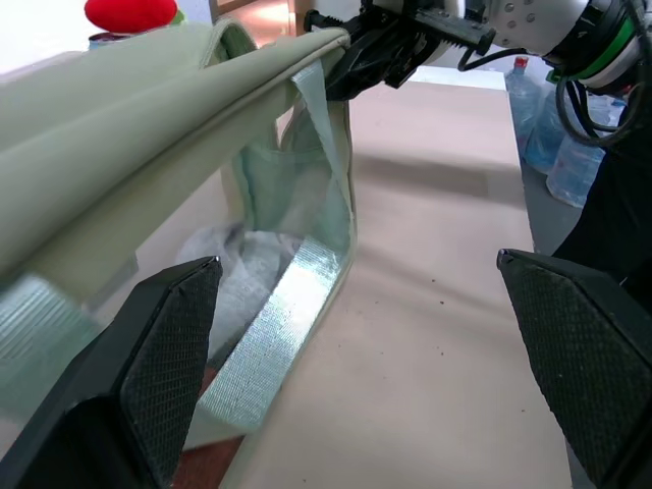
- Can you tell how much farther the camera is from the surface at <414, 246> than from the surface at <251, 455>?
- 114 mm
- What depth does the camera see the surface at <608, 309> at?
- 67 mm
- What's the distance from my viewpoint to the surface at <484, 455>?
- 181 mm
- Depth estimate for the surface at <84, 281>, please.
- 105 mm
